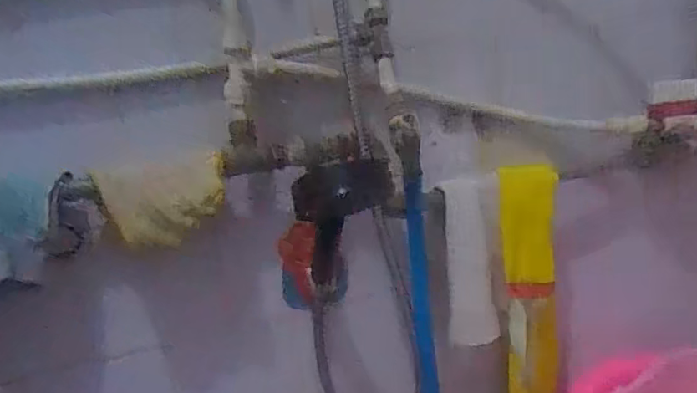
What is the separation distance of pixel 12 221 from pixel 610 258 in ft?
2.532

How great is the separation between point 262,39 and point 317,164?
147mm

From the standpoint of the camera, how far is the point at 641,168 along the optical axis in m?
0.784

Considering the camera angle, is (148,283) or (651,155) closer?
(148,283)

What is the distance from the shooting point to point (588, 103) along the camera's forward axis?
78.5 cm

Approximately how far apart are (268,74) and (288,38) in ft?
0.177

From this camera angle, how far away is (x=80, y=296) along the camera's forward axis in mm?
638

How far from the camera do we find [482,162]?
0.751 metres

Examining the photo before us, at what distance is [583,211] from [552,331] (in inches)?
6.72

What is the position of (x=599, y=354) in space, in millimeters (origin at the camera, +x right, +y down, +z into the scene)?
(380, 240, 854)

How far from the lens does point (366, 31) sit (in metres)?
0.625

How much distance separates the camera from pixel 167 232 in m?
0.598

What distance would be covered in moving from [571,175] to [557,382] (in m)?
0.305

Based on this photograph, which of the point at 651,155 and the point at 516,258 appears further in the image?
the point at 651,155

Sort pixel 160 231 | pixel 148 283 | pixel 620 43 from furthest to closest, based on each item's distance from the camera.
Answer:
pixel 620 43
pixel 148 283
pixel 160 231

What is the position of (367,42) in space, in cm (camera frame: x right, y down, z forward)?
(2.1, -17.0, 62.4)

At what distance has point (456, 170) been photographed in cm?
72.5

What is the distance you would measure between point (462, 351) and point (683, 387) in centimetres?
30.2

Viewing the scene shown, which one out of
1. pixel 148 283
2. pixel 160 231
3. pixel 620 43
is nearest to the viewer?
pixel 160 231

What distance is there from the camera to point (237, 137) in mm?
614

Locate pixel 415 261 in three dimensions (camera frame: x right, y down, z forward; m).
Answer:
(0.075, 0.072, 0.631)

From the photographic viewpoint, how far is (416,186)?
0.600 meters

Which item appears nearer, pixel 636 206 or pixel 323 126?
pixel 323 126
